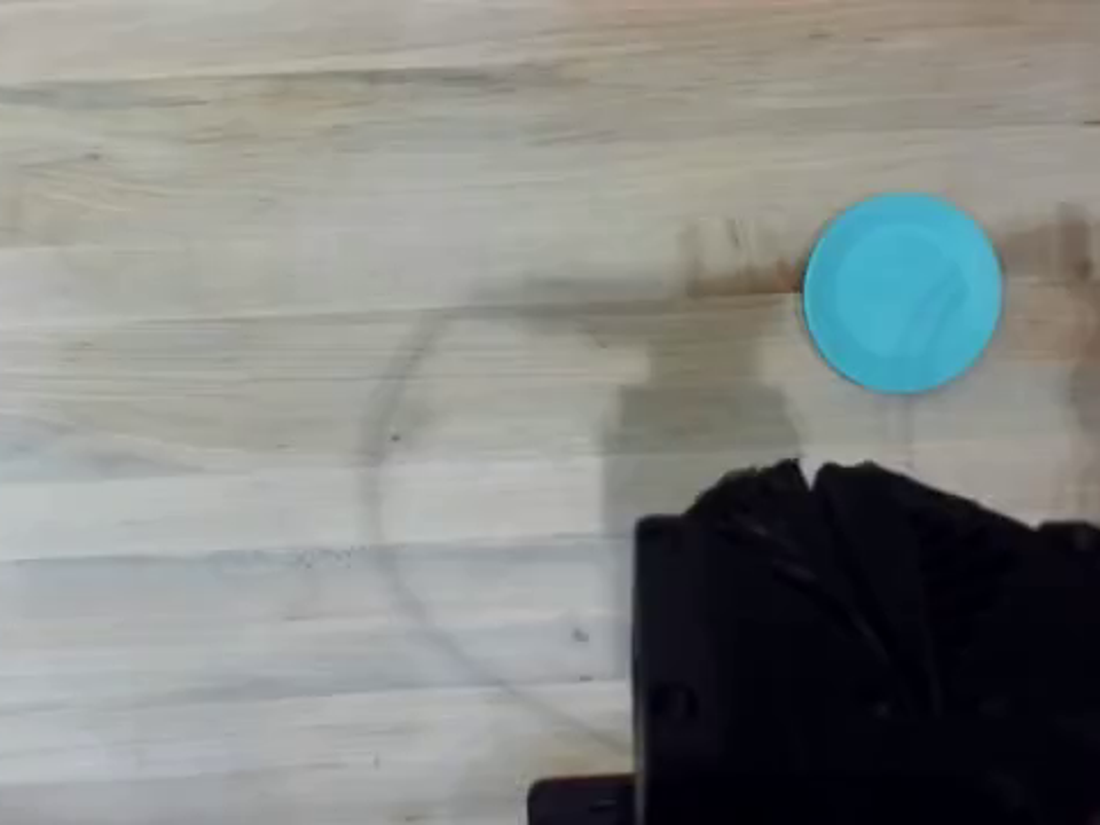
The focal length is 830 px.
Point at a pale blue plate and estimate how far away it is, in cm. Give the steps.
Position in the image: (904, 278)
Edges: (901, 195), (901, 393)
Apparent size = 393 − 195 = 198 px
True size ≈ 11.4 cm
Distance from the camera = focal length × true size ÷ apparent size = 830 × 11.4 ÷ 198 = 47.8 cm
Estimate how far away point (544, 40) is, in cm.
47.9
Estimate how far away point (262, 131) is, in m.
0.481
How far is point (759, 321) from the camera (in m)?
0.492
